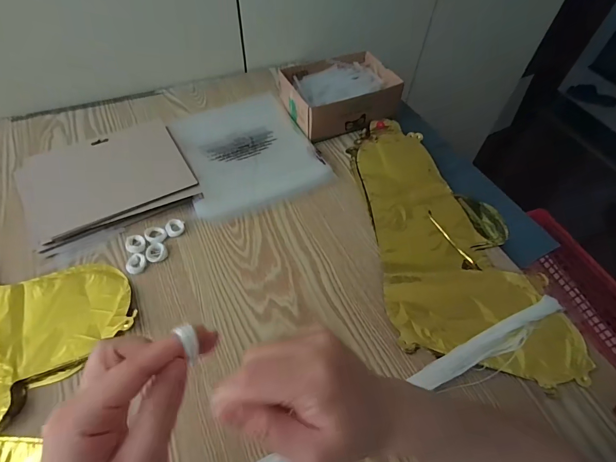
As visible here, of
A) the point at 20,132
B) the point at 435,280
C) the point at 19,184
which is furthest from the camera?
the point at 20,132

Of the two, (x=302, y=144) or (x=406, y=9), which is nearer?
(x=302, y=144)

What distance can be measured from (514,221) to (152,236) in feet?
1.818

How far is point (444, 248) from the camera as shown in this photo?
1.550 ft

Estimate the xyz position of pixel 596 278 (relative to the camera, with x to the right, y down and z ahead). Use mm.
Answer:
(693, 113, 817)

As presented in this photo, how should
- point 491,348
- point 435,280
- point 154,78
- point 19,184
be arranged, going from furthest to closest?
point 154,78, point 19,184, point 435,280, point 491,348

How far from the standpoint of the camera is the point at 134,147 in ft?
1.924

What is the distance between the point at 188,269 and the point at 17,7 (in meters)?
0.491

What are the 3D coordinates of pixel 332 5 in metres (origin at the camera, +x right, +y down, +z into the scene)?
(0.065, -0.596, 0.910)

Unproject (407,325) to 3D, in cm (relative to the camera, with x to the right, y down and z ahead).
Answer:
(11.7, 11.1, 40.2)

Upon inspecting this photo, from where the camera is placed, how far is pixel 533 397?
0.369 meters

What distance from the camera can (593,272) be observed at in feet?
2.704

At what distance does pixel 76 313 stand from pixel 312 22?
910 mm

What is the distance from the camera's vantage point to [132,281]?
42.7 cm

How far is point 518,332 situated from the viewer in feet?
1.306

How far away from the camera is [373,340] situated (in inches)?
15.70

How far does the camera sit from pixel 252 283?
435 millimetres

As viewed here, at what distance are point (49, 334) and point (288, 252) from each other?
28.4 cm

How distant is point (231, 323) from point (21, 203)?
0.358 meters

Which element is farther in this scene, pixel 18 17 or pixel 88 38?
pixel 88 38

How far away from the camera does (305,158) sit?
1.810 feet

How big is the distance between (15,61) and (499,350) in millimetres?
821

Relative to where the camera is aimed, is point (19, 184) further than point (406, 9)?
No
